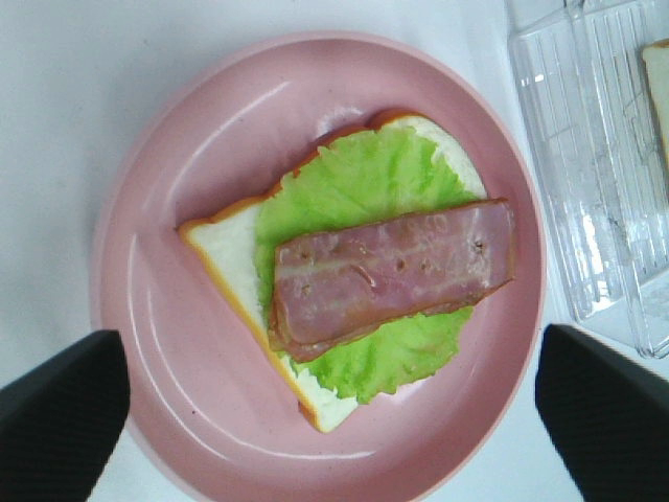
In a top-to-bottom list of what's in the photo, would the lettuce leaf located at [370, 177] be placed ahead of the bacon?
yes
After rotating the image 180 degrees, would the lettuce leaf be shown lower than the bacon?
yes
